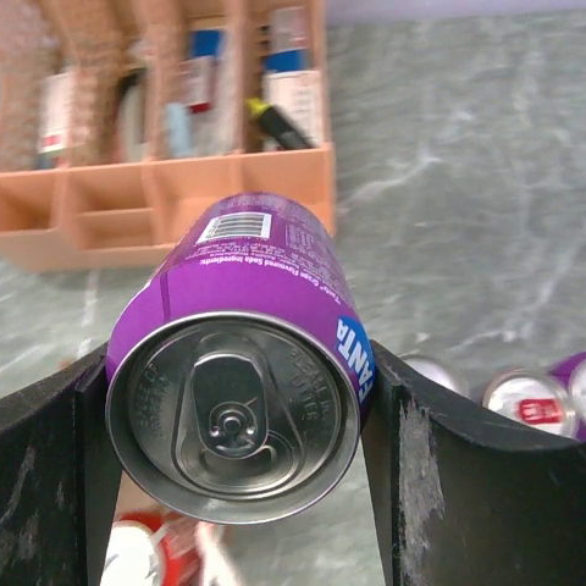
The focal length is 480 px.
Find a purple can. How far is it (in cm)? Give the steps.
Location: (239, 360)
Edge pixels: (106, 411), (359, 320)
Size in pixels = sqrt((359 - 106)**2 + (411 - 320)**2) = 269 px
Actual size ~ 6.1 cm
Depth = focal length * actual size / size in pixels = 480 * 6.1 / 269 = 10.9 cm
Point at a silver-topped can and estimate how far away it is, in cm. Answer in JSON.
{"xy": [532, 399], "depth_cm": 28.7}
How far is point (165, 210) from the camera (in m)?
0.459
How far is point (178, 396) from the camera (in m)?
0.106
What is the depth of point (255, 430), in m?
0.104
